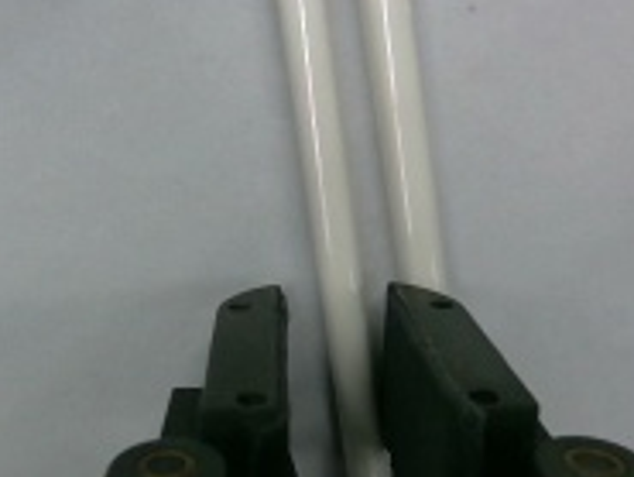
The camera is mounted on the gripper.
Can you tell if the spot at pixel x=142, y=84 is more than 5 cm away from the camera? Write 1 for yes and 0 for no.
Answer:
1
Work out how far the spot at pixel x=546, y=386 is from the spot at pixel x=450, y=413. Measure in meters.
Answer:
Somewhere around 0.046 m.
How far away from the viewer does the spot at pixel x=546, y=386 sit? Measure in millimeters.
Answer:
The spot at pixel x=546, y=386 sits about 111 mm away.
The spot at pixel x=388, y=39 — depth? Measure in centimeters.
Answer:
That's 10.9 cm.
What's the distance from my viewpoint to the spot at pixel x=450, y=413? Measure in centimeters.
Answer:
The spot at pixel x=450, y=413 sits about 7.1 cm away.
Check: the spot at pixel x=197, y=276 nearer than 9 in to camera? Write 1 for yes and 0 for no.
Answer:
1
